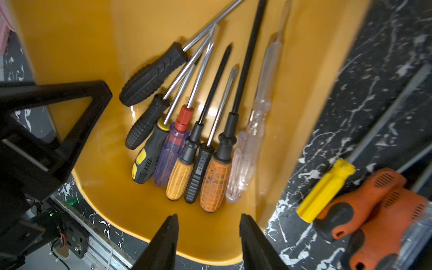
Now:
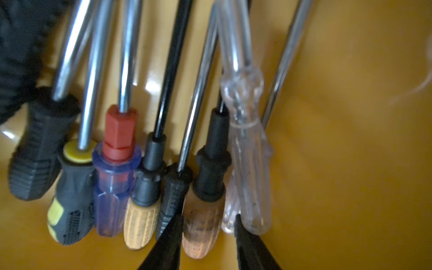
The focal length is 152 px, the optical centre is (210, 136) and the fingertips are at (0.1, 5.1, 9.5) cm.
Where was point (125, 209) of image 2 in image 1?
[173, 165]
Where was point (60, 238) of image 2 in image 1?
[137, 174]
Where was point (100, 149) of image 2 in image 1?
[173, 124]
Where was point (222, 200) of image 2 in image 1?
[229, 165]
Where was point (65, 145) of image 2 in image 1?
[158, 121]
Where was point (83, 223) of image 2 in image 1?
[150, 169]
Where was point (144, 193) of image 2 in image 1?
[187, 154]
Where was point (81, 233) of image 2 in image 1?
[147, 175]
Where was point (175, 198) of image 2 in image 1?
[202, 162]
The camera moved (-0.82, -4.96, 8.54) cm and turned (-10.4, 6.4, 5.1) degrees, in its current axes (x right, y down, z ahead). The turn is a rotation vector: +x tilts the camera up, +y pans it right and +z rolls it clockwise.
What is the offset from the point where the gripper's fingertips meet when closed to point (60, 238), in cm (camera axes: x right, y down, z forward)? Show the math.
In image 1: (137, 174)
Lens distortion: small
With the camera's turn undone = (137, 174) rotated by (10.4, -6.4, -5.1) degrees = (120, 154)
Disparity in y = 154 - 238 = -84 px
Pixels from centre = 154 - 136 = 18 px
Depth = (focal length * move down - pixels from centre * move ahead) / disparity = (152 * (-4.96) - 18 * 8.54) / (-84) = (-753.92 - 153.72) / (-84) = -907.64 / (-84) = 10.8 cm
Right of the camera ≈ -10.7 cm
Down from the camera ≈ 6.8 cm
Offset = (right, down, depth) - fingertips = (-10.7, 6.8, 10.8) - (0.1, 5.1, 9.5) = (-10.8, 1.7, 1.3) cm
Between the fingers? no
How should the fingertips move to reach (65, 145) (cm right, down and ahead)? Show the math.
In image 1: (158, 121)
Lens distortion: small
With the camera's turn undone = (158, 121) rotated by (10.4, -6.4, -5.1) degrees = (133, 97)
Disparity in x = 133 - 65 = 68 px
Pixels from centre = 133 - 210 = -77 px
Depth = (focal length * move right - pixels from centre * move ahead) / disparity = (152 * (-0.82) - (-77) * 8.54) / 68 = (-124.64 - (-657.58)) / 68 = 532.94 / 68 = 7.8 cm
Right of the camera = (x - centre x) * depth / focal length = (65 - 210) * 7.8 / 152 = -7.4 cm
Down from the camera = (y - centre y) * depth / focal length = (145 - 136) * 7.8 / 152 = 0.5 cm
Offset = (right, down, depth) - fingertips = (-7.4, 0.5, 7.8) - (0.1, 5.1, 9.5) = (-7.5, -4.6, -1.7) cm
Between the fingers? no
